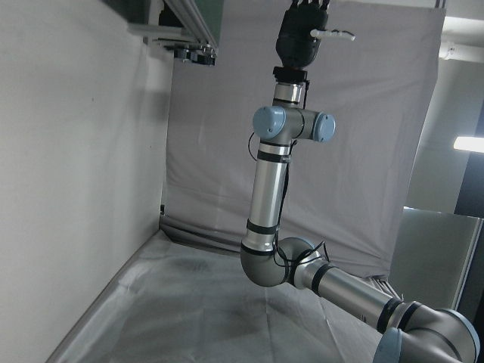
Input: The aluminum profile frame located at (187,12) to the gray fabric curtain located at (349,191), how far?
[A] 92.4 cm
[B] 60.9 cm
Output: A
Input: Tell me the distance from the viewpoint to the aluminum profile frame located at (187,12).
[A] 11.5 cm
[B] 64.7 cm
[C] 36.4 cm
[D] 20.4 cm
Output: B
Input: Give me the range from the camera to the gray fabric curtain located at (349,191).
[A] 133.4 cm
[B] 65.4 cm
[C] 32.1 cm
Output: A
